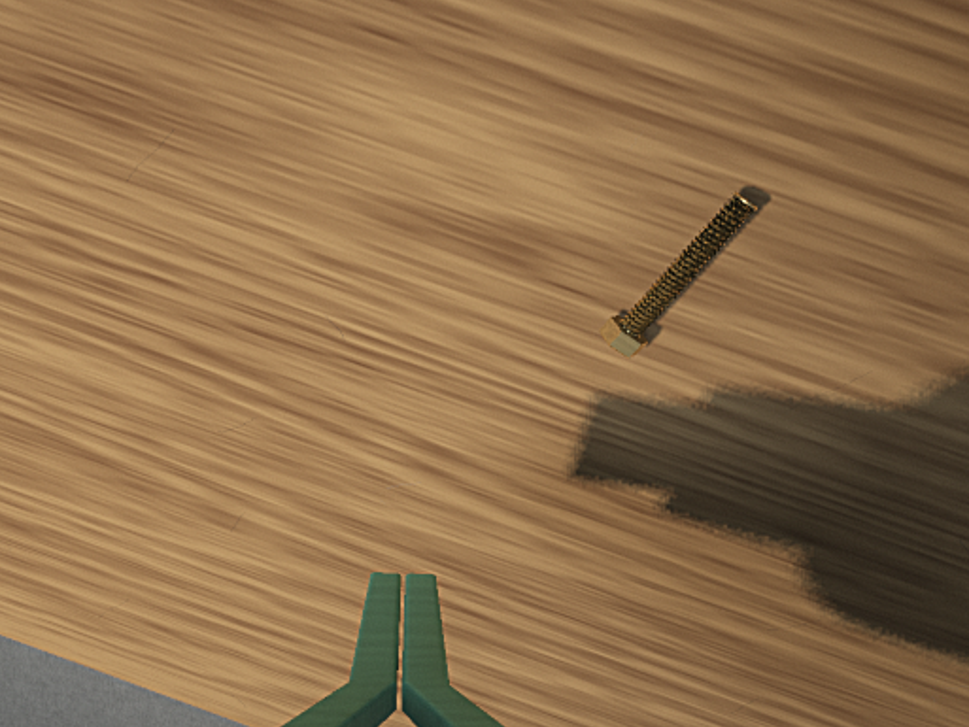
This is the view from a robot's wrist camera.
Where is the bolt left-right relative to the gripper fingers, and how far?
2.3 inches right

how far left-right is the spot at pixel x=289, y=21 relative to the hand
1.0 inches left

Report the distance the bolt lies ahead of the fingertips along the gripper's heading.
approx. 2.2 inches

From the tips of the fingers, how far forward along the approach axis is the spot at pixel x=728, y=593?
approx. 1.7 inches

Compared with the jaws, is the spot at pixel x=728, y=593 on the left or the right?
right

